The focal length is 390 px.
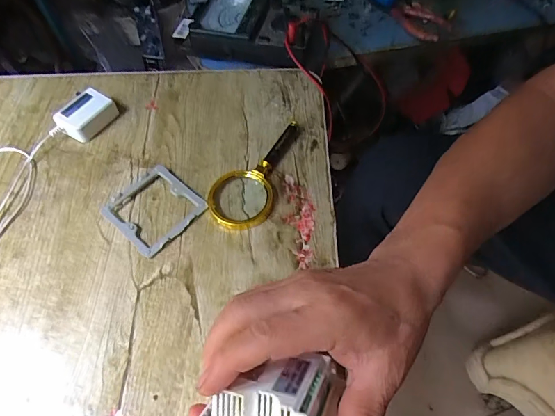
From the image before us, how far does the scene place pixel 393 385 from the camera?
0.234m

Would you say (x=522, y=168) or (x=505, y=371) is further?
(x=505, y=371)

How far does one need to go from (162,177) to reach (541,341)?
0.634 meters

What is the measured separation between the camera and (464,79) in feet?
2.961

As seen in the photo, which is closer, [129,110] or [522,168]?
[522,168]

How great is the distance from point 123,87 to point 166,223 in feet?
0.780

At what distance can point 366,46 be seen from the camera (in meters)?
0.597

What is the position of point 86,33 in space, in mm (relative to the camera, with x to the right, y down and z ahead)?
(-358, -326, 733)

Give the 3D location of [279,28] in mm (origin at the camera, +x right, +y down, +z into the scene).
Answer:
(3, -248, 542)

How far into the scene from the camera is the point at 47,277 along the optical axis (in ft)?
1.262

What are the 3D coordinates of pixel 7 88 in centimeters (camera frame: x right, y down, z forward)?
(-37.4, -16.6, 54.3)

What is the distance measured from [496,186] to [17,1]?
0.744 m

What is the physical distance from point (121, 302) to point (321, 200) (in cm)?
22.5

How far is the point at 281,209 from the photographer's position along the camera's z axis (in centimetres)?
41.9

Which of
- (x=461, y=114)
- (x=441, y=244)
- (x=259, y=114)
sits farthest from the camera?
(x=461, y=114)

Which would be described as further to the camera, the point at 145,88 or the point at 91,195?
the point at 145,88

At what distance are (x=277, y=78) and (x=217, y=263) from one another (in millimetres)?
279

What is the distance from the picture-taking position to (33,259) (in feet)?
1.302

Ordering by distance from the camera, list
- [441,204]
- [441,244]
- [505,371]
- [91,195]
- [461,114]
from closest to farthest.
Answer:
[441,244] < [441,204] < [91,195] < [505,371] < [461,114]

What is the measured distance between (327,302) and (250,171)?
0.759 feet

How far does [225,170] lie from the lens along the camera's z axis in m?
0.449

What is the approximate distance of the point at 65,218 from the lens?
42.2 cm

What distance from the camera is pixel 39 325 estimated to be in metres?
0.360
